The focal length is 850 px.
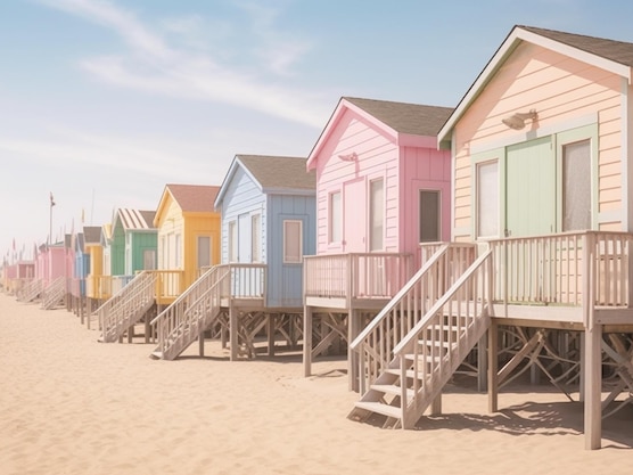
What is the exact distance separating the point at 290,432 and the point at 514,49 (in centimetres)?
706

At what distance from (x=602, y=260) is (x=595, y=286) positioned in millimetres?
887

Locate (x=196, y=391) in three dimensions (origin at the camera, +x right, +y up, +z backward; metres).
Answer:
(-2.32, -2.97, -16.36)

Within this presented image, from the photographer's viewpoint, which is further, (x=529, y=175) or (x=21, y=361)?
(x=21, y=361)

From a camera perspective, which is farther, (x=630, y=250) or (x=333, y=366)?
(x=333, y=366)

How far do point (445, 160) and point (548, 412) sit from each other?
587cm

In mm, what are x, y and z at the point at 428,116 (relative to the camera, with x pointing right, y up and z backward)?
(2470, 2658, -18606)

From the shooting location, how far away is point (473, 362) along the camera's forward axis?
63.1 ft

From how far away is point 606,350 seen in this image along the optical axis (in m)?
11.3

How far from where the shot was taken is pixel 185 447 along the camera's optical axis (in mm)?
11152

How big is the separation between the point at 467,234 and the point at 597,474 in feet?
20.1

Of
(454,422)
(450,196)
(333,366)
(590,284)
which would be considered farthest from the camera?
(333,366)

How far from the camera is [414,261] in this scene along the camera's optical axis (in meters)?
16.8

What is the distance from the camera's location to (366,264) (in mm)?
16659

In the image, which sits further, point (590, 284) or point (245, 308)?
point (245, 308)

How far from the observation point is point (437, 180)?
17106 mm

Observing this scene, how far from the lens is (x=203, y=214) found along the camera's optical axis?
29.5 meters

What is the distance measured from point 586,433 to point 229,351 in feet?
52.1

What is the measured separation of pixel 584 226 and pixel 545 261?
0.91m

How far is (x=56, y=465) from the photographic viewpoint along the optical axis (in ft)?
33.6

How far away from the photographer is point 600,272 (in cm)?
1107

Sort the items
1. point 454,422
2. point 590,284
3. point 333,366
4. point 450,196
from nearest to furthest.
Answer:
1. point 590,284
2. point 454,422
3. point 450,196
4. point 333,366

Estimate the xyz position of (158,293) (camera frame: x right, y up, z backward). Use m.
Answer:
(-5.23, -1.85, -28.17)
